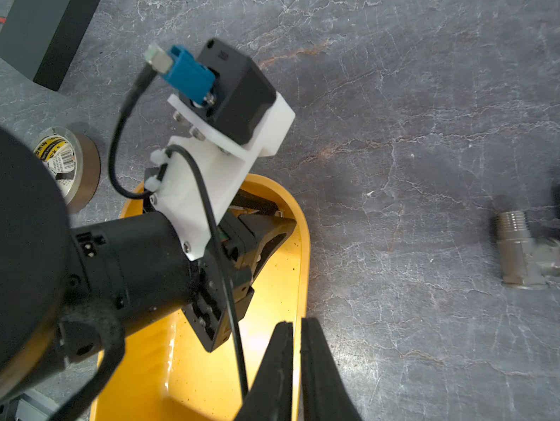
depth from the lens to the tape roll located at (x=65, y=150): 12 inches
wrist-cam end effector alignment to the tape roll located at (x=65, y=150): Left: 12 inches, up: 0 inches
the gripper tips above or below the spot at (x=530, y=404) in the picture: Above
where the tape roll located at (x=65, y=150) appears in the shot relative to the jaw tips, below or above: Above
